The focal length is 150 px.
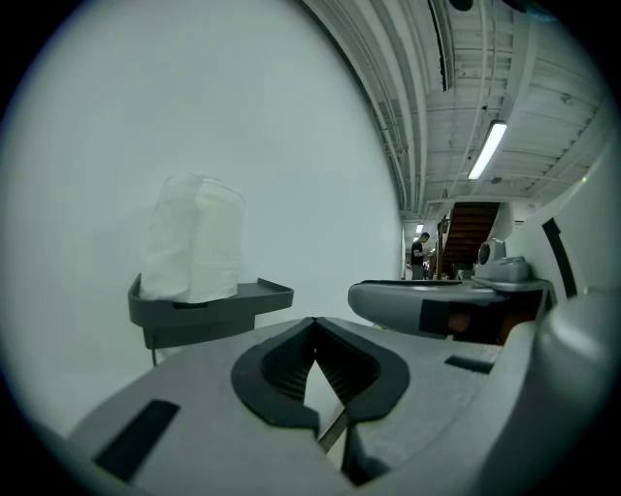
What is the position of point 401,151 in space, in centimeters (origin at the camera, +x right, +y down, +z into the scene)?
(117.0, -125.5, 154.2)

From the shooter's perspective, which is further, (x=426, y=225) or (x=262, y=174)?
(x=426, y=225)

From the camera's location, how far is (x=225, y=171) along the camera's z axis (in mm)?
185

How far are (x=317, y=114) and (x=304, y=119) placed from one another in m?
0.10

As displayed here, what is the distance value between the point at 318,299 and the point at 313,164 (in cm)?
37.4

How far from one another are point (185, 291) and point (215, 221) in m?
0.06

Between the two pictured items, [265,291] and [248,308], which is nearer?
[248,308]

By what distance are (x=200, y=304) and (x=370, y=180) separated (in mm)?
980

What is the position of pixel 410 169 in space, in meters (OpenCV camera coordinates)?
(1.436, -1.135, 1.737)

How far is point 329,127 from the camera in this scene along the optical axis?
1.414ft

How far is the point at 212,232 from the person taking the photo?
0.329 ft

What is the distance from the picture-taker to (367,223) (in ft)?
2.49

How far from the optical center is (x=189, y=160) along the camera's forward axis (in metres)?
0.14

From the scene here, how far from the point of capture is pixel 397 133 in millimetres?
1282

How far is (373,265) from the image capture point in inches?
35.29

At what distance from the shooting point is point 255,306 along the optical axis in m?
0.13
